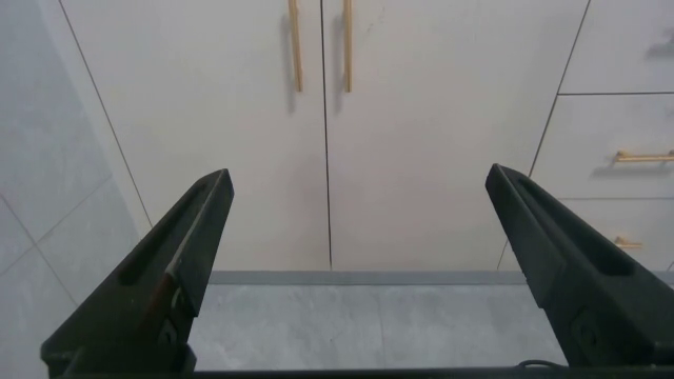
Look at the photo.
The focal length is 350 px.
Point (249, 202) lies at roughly 68 centimetres from the camera.
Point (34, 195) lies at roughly 47 centimetres from the camera.
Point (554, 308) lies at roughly 9 centimetres from the camera.
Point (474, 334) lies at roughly 80 centimetres from the camera.
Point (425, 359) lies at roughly 76 centimetres from the camera.
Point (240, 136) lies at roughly 60 centimetres from the camera.
